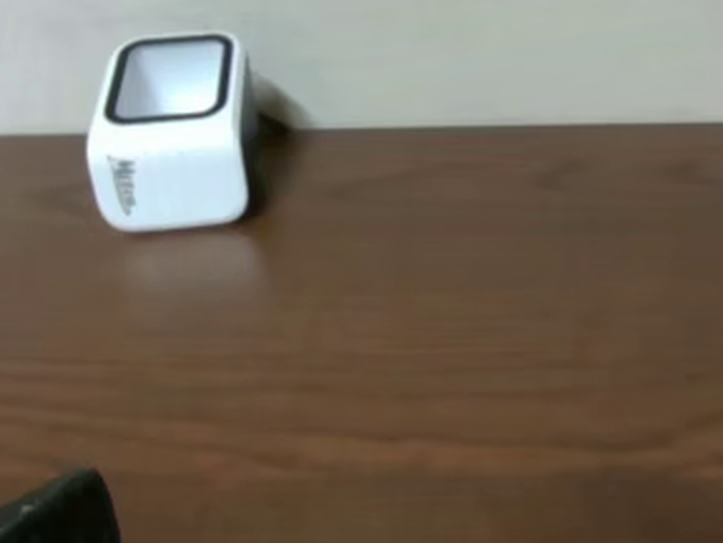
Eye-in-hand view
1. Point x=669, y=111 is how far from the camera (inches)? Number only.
22.9
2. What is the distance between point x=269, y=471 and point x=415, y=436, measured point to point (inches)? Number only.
2.4
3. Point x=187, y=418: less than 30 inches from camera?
yes
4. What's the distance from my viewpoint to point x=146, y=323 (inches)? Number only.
17.5
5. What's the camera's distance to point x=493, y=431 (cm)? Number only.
34.1
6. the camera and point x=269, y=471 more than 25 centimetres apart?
yes
